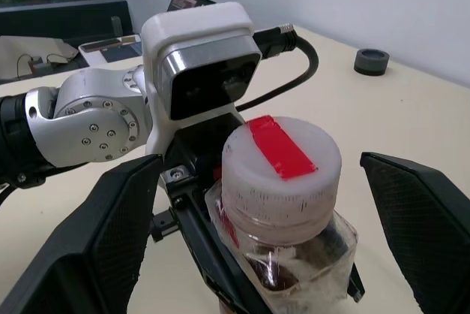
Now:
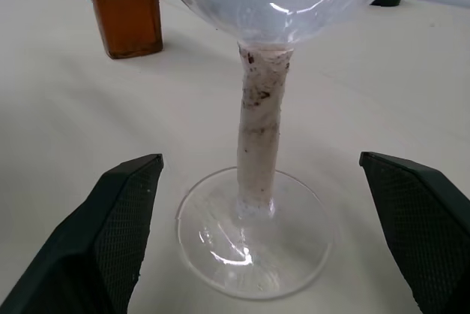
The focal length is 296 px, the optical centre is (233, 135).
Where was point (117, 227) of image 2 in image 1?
on the gripper
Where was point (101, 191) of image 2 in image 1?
on the gripper
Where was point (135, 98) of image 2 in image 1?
hidden
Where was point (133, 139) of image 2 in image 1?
hidden
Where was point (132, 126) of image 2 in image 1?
hidden
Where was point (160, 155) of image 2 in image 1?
on the gripper
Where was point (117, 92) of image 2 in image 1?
hidden
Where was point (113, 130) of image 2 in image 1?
hidden
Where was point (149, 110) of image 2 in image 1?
hidden
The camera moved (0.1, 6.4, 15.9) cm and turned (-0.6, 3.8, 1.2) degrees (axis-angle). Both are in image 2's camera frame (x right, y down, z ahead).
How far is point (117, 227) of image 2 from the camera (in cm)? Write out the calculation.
Match in image 1: it moves with the camera, so can't triangulate
Estimated depth ≈ 6.5 cm
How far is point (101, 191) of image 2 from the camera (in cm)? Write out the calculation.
Match in image 1: it moves with the camera, so can't triangulate
Estimated depth ≈ 6.8 cm
